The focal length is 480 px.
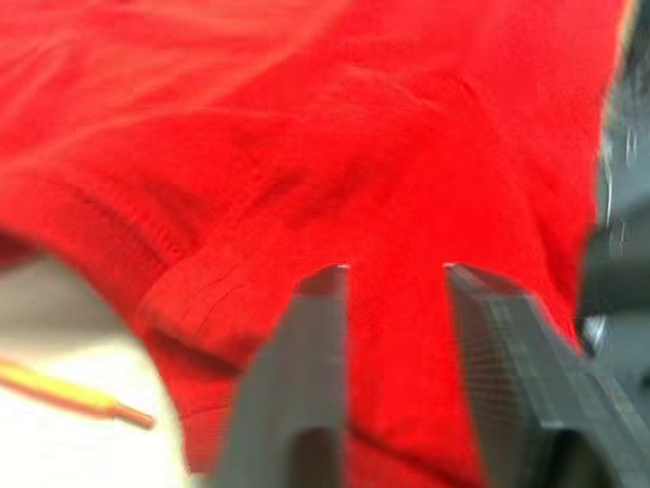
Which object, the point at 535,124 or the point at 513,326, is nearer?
the point at 513,326

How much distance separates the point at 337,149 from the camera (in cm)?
15.2

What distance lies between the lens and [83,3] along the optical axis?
0.752 feet

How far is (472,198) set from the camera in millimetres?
146

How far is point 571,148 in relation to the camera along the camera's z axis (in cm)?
17.2

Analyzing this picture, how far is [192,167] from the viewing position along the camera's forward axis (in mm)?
146

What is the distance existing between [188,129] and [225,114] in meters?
0.014

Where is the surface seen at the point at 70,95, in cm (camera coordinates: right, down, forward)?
(-9.8, -5.7, 18.4)

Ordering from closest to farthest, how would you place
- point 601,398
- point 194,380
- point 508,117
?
point 601,398, point 194,380, point 508,117

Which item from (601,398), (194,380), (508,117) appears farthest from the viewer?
(508,117)

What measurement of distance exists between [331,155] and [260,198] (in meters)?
0.027

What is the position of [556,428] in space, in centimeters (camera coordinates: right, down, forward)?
(2.9, 2.3, 5.7)

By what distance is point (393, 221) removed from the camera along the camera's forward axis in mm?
142

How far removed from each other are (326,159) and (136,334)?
0.250 feet

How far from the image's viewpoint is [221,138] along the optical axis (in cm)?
15.2

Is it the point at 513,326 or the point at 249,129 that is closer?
the point at 513,326

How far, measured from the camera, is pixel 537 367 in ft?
0.209

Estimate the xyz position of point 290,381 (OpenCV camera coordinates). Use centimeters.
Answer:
(-0.5, 1.8, 6.4)

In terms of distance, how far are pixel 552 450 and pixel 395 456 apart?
0.048m

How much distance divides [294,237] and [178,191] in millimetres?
38

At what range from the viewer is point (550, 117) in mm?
181
